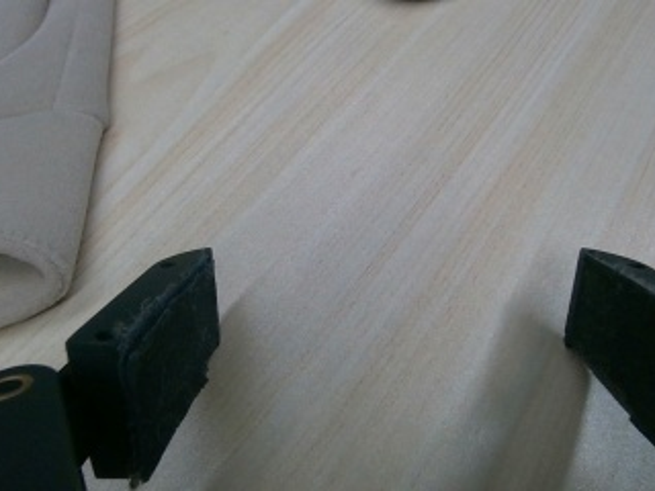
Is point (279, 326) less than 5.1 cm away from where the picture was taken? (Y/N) N.
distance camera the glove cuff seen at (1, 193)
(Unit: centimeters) 11.4 cm.
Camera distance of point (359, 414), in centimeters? 9.9 cm.
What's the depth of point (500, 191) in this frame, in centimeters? 12.3 cm.
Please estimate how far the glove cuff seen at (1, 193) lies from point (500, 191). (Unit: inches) 5.1 in.
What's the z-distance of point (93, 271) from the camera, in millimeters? 117 mm.
